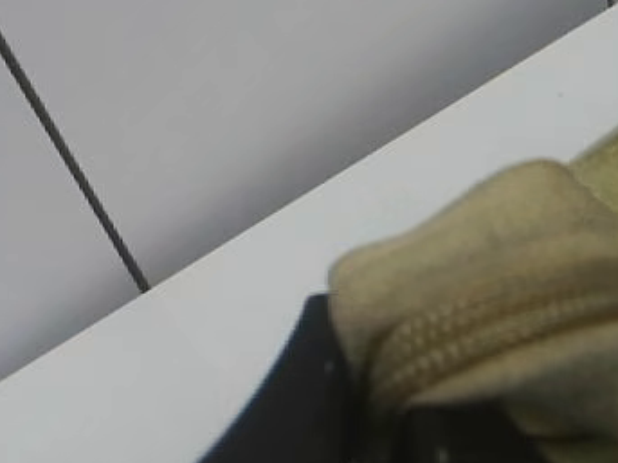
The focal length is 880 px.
How much is the distance from the point at (357, 312) to the point at (298, 83)?
1. 98.3 cm
2. 45.2 cm
3. 66.7 cm
4. 30.6 cm
2
What's the spatial distance between the point at (388, 408) and the point at (132, 354)?
1. 22.9 cm
2. 40.0 cm
3. 13.1 cm
2
Is the point at (388, 408) nearer to the camera than the point at (298, 83), or the other way round?
1. the point at (298, 83)
2. the point at (388, 408)
2
What's the depth of the point at (155, 143) in this frame?
1. 76.2 cm
2. 51.6 cm
2
